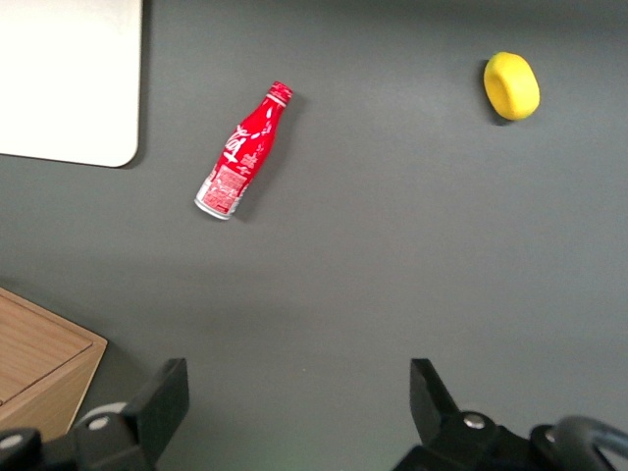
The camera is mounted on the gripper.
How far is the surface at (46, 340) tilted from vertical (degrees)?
7
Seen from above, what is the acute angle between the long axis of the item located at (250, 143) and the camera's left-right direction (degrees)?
57
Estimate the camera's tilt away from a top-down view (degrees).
9
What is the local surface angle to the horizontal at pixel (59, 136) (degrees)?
1
